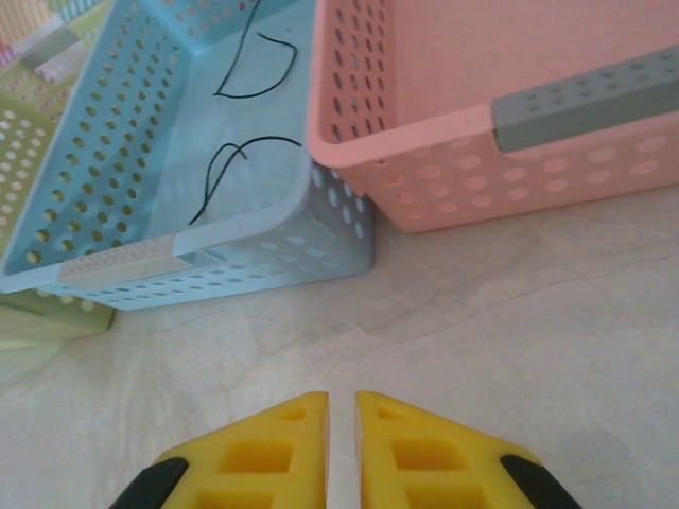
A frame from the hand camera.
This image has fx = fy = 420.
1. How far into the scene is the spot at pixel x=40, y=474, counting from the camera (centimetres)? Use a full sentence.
The spot at pixel x=40, y=474 appears at a camera distance of 28 centimetres.
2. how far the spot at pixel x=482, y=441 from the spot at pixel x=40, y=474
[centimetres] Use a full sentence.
The 3D distance between the spot at pixel x=482, y=441 and the spot at pixel x=40, y=474 comes to 33 centimetres.
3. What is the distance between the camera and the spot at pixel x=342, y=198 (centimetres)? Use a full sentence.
The camera sees the spot at pixel x=342, y=198 at a depth of 18 centimetres.
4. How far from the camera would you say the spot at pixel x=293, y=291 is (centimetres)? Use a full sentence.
The camera is separated from the spot at pixel x=293, y=291 by 24 centimetres.
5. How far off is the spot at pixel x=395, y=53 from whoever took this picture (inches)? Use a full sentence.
The spot at pixel x=395, y=53 lies at roughly 11 inches from the camera.
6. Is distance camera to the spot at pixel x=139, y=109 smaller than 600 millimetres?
Yes.
